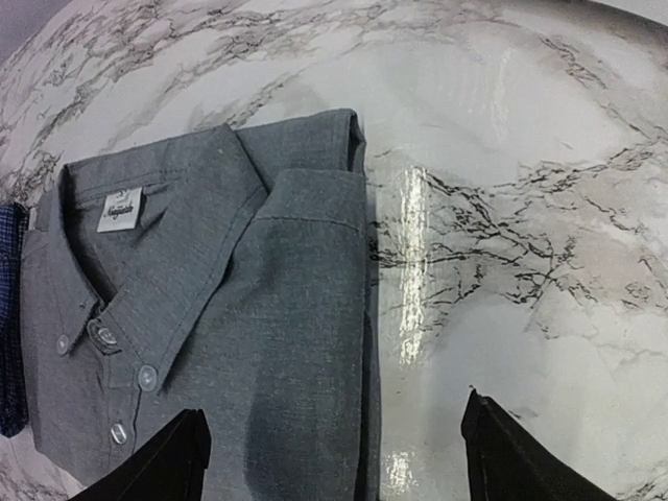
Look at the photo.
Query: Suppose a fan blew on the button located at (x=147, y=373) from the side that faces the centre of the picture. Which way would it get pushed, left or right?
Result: left
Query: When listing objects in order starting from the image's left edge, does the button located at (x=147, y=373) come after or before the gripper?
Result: before
